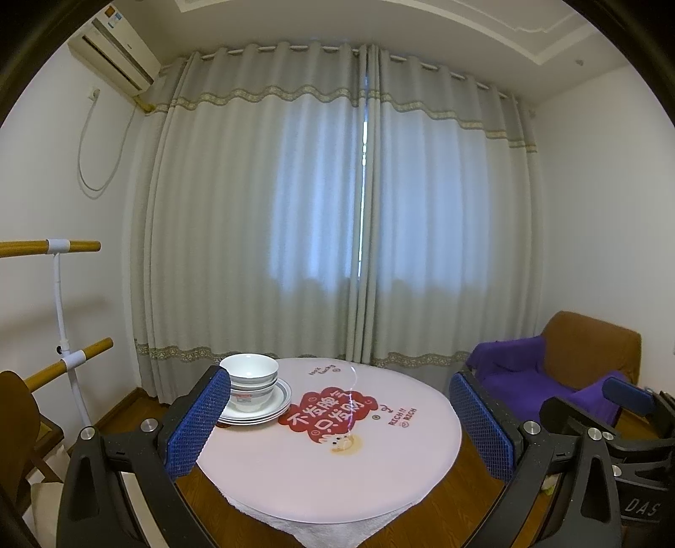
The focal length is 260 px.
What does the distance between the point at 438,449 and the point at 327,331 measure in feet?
3.584

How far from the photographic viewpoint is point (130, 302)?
129.9 centimetres

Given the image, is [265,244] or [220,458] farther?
[265,244]

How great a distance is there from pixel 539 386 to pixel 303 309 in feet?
4.811

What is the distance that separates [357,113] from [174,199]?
1.154 metres

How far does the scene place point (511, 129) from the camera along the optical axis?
1.301 meters

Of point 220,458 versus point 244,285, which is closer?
point 220,458

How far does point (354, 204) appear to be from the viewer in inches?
52.85

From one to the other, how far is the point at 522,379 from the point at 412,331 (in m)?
0.792

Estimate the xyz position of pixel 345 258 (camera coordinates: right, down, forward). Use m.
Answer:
(0.074, -0.221, 1.387)

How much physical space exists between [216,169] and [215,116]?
1.228 feet

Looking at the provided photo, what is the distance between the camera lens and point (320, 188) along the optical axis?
4.323 ft

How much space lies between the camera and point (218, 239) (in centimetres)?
130.2

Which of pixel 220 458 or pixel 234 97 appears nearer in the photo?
pixel 220 458

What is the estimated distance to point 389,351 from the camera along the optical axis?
1502 millimetres

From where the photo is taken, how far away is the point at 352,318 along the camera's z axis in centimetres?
140.9

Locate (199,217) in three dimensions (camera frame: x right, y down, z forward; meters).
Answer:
(-0.716, -0.451, 1.267)

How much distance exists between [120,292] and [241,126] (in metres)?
1.229

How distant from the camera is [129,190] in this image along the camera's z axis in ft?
3.802

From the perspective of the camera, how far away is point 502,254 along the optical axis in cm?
146.6

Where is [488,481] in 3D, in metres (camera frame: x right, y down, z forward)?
(0.766, 0.884, 0.890)
